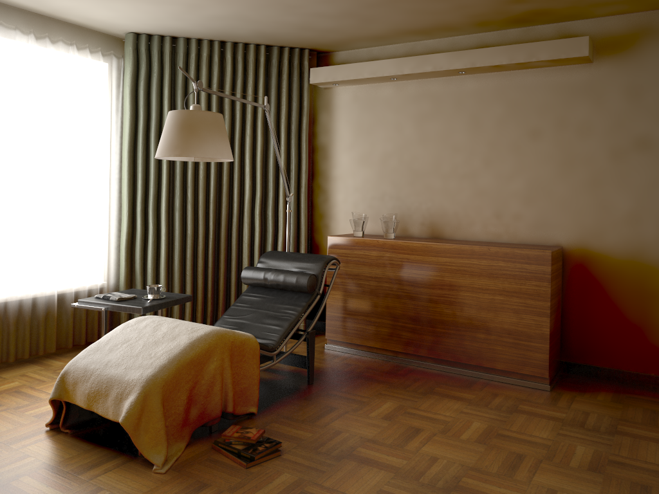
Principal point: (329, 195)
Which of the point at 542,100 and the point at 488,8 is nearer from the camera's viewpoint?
the point at 488,8

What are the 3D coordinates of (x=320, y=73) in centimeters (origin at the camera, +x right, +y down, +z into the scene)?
(-8, -103, 479)

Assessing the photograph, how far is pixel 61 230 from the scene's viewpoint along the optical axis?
4.19m

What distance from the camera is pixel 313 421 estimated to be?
3.06 m

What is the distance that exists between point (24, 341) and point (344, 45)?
3.29 metres

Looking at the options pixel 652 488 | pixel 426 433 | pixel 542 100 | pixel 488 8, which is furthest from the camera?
pixel 542 100

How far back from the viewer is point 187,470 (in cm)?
249

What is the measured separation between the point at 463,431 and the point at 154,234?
9.15 feet

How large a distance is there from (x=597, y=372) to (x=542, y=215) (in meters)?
1.12

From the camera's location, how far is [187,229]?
4639 millimetres

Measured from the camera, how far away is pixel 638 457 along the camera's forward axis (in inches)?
107

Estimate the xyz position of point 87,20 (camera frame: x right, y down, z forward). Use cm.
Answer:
(-179, -130, 422)

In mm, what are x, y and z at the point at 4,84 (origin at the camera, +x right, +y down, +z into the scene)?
(-2162, -741, 3785)

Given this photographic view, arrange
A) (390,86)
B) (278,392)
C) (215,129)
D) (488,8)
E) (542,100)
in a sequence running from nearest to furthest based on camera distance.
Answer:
1. (215,129)
2. (278,392)
3. (488,8)
4. (542,100)
5. (390,86)

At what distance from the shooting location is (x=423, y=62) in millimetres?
4306

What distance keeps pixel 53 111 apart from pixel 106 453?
251 cm

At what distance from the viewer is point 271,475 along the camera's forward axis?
2.46 metres

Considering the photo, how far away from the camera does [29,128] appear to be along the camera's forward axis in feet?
12.9

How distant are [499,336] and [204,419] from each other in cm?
200

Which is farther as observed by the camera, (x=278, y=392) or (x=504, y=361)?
(x=504, y=361)

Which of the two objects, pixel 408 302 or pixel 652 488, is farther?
pixel 408 302

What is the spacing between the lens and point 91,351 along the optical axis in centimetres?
288

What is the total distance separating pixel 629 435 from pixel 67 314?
374 cm
